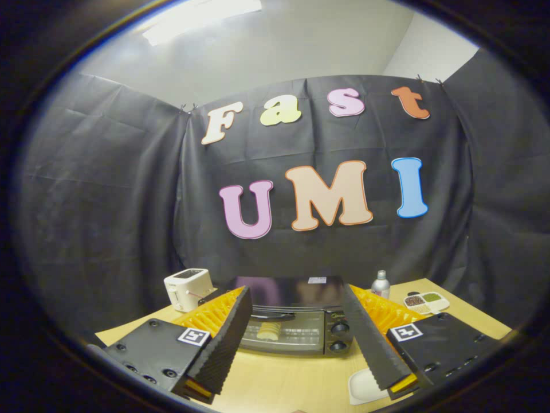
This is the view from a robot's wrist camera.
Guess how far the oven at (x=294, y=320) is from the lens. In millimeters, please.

312 mm

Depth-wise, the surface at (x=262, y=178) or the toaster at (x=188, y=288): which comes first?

the toaster at (x=188, y=288)

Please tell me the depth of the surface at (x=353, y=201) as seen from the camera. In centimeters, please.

74.6 cm

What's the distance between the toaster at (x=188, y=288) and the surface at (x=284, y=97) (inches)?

46.0 in

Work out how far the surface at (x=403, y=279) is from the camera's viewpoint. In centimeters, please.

65.2 cm

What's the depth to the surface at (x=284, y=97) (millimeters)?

897 mm

